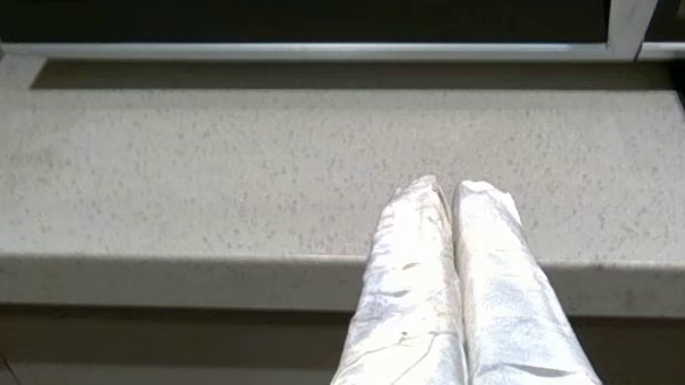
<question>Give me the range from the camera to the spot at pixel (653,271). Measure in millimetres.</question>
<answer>Its depth is about 346 mm.</answer>
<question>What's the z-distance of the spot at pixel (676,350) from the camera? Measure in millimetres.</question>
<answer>It's about 376 mm away.</answer>
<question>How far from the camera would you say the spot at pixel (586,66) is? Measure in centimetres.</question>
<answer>47.7 cm from the camera.</answer>
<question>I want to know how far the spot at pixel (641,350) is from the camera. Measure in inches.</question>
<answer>Approximately 14.9 in.</answer>
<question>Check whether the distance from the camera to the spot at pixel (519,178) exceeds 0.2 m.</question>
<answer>yes</answer>
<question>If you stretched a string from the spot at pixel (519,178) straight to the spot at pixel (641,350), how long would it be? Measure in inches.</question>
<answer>About 4.4 in, straight-line.</answer>
